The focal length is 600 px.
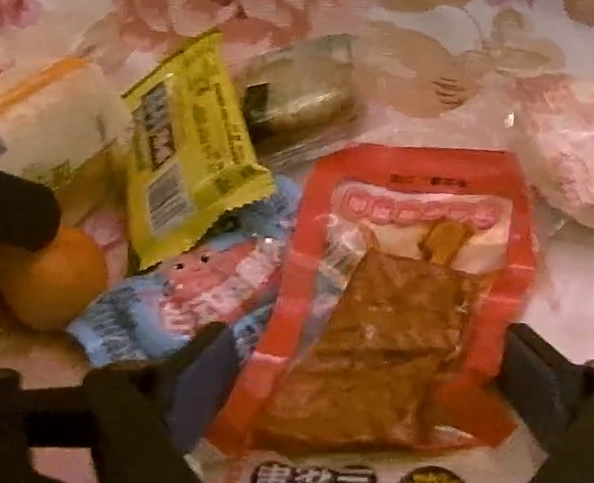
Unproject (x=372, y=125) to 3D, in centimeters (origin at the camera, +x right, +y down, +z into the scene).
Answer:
(3.0, -4.6, 23.6)

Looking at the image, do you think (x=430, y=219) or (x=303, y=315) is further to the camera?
(x=430, y=219)

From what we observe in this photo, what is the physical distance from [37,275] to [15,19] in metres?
0.212

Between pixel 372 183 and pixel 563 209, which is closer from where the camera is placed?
pixel 563 209

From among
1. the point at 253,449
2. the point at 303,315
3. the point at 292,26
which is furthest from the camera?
the point at 292,26

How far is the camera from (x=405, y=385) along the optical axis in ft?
0.429

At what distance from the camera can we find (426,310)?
5.58 inches

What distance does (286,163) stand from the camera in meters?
0.218

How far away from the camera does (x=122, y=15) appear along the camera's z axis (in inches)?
12.00

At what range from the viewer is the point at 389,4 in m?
0.264

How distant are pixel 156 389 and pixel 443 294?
0.081 metres

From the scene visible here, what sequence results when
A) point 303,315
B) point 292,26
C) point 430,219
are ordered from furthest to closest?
point 292,26 → point 430,219 → point 303,315

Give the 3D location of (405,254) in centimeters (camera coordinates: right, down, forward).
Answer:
(3.1, 0.4, 17.4)

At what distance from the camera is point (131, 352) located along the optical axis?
0.532ft

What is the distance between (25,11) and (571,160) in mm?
302

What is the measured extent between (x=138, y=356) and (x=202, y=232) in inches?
1.80

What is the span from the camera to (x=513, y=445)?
0.404 feet

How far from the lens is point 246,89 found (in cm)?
22.7

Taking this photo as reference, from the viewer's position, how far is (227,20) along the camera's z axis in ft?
0.930

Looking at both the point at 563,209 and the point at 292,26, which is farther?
the point at 292,26

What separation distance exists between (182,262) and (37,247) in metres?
0.048

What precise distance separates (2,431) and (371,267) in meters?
0.110

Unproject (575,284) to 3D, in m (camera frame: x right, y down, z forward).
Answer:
(0.083, 0.014, 0.170)
